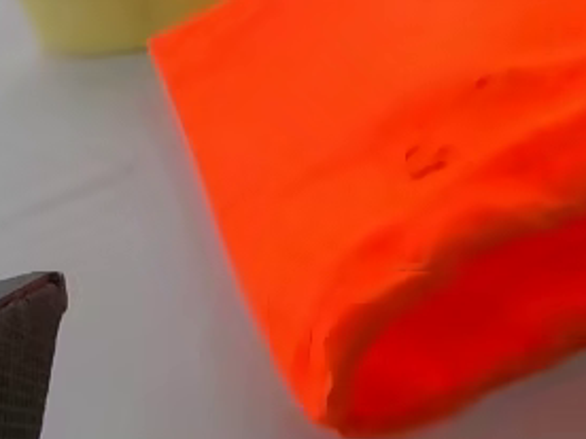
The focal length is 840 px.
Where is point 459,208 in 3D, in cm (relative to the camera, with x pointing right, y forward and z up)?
(2.6, 13.2, 0.2)

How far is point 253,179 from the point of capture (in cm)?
19.7

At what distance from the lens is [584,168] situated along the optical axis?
130 mm

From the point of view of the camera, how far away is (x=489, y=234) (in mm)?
129

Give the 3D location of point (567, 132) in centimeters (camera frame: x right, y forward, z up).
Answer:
(4.3, 13.3, 1.4)

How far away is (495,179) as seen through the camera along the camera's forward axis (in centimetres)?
13.5

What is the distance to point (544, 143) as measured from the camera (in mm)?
134

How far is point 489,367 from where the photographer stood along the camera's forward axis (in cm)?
14.1

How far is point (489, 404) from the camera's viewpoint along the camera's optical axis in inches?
5.45

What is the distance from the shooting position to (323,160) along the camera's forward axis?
179 millimetres

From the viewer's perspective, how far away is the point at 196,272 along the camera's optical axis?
20.1cm

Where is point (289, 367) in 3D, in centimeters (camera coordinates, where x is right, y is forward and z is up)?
(-0.1, 14.5, -2.6)
